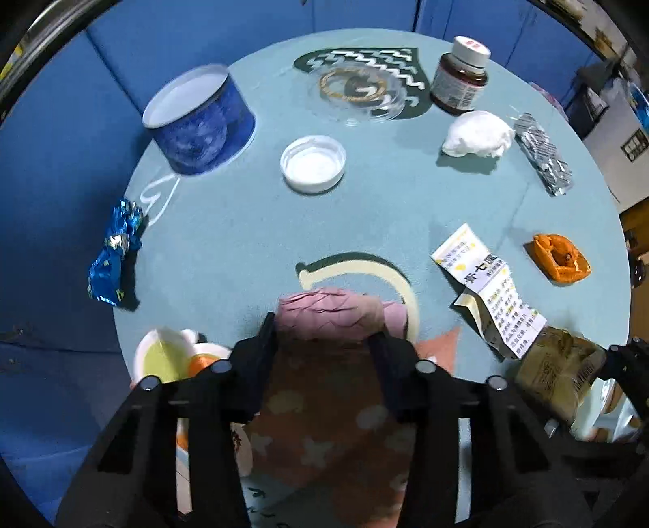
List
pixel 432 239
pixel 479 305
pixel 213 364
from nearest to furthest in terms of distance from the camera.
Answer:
pixel 213 364
pixel 479 305
pixel 432 239

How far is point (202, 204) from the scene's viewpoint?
153 mm

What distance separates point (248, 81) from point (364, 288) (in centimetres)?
22.7

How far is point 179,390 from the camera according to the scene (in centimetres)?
6.6

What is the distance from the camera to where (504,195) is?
146 mm

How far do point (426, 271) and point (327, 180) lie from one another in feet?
0.258

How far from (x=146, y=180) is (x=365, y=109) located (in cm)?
19.3

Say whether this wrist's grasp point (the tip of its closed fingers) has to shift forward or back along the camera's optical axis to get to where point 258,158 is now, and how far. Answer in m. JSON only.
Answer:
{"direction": "forward", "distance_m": 0.031}

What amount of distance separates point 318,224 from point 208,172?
0.308ft

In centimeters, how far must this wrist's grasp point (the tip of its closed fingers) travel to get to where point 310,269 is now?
3.2

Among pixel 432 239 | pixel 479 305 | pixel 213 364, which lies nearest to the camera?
pixel 213 364

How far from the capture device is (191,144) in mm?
135

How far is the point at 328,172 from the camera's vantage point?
0.150 m

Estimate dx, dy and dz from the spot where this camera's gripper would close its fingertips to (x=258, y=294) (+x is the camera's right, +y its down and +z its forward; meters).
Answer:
(-0.036, -0.016, 0.004)

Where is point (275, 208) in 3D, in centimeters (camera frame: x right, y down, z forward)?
(-3.0, -3.2, 14.9)

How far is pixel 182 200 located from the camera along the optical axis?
15.6cm

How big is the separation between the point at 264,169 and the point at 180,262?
3.28 inches

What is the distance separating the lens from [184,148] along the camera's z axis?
0.443ft

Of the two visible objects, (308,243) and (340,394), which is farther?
(308,243)

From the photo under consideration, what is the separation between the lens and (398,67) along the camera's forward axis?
0.643ft

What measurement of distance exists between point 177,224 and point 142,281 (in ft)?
0.154

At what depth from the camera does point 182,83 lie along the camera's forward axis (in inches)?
5.31

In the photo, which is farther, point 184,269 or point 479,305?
point 184,269

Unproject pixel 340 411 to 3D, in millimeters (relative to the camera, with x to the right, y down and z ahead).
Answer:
(9, 79, 113)

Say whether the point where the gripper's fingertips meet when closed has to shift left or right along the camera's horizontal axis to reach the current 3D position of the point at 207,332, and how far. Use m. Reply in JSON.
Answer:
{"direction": "left", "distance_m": 0.067}

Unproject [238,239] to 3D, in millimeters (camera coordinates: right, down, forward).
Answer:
(-51, -12, 144)

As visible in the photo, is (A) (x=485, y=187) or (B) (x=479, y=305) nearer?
(B) (x=479, y=305)
